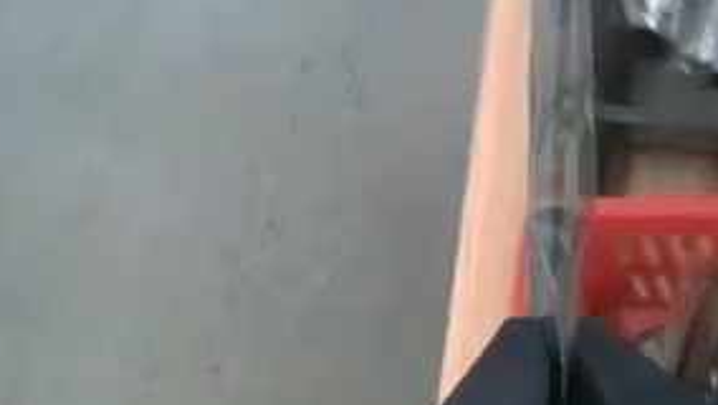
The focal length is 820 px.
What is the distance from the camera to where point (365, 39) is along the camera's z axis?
4.408 ft

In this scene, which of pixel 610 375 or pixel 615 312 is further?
pixel 615 312

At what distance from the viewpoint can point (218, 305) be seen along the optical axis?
4.199 ft

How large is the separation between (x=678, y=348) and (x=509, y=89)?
103 mm

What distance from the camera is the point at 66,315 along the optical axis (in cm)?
138.2

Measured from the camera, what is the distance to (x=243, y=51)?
4.684ft

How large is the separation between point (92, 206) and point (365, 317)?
53.7cm

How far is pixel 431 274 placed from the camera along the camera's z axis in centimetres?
116.3

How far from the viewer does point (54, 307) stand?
4.575ft

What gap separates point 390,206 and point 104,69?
623 mm

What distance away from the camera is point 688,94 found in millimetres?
241

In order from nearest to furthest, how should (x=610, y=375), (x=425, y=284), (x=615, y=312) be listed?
(x=610, y=375) → (x=615, y=312) → (x=425, y=284)

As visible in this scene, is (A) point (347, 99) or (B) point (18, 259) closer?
(A) point (347, 99)

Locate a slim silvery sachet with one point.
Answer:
(552, 82)

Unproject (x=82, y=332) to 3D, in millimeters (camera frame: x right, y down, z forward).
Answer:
(-424, 204, 1358)

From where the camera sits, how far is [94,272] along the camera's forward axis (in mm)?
1388

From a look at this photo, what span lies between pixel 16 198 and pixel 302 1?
0.594m

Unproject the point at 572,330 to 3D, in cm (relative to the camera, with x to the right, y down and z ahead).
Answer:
(2.6, 1.6, 9.7)
